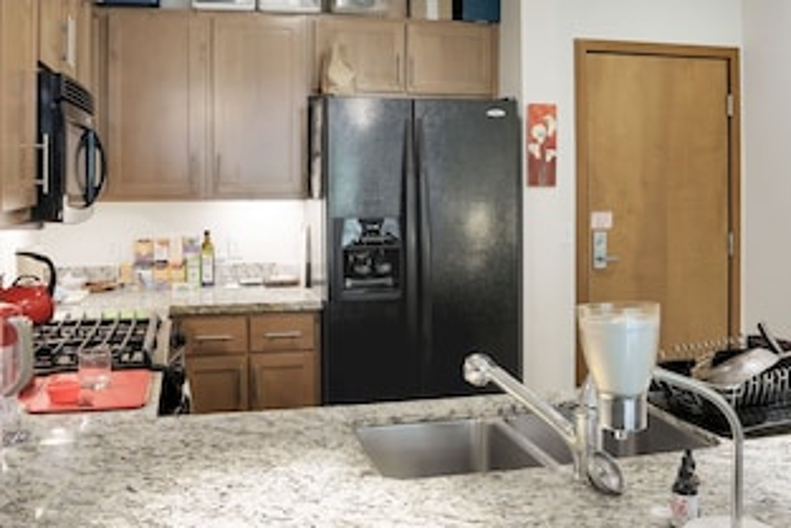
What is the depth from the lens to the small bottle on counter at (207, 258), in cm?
401.6
